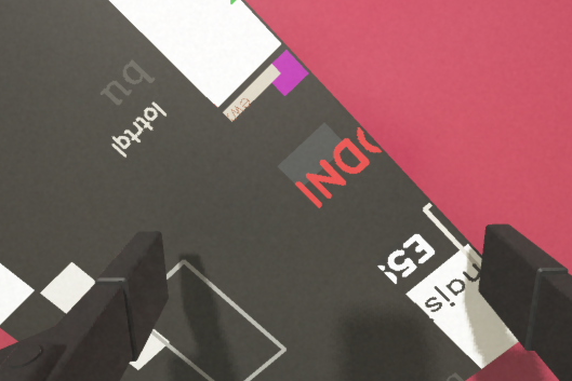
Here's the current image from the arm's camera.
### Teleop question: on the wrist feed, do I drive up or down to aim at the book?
In the picture, up.

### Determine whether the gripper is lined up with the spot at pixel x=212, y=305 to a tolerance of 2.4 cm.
no

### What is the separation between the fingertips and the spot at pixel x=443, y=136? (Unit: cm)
7.0 cm.

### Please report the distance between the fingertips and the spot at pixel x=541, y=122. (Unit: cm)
Looks like 10.2 cm.

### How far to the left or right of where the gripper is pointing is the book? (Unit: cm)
Approximately 4.0 cm left.

